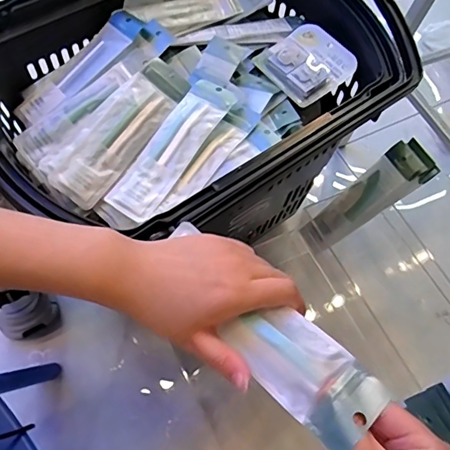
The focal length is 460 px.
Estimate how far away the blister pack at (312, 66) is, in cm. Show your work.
Opposite edges: (281, 40), (334, 93)
Real span across the line of sight: about 9.8 cm
Span in pixels = sqrt((334 - 281)^2 + (93 - 40)^2) = 75 px
Distance from the camera = focal length * real span / span in pixels = 460 * 9.8 / 75 = 60.1 cm
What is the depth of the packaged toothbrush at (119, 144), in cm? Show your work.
Opposite edges: (168, 66), (66, 197)
Real span across the line of sight: about 19.0 cm
Span in pixels = sqrt((168 - 66)^2 + (197 - 66)^2) = 166 px
Distance from the camera = focal length * real span / span in pixels = 460 * 19.0 / 166 = 52.7 cm
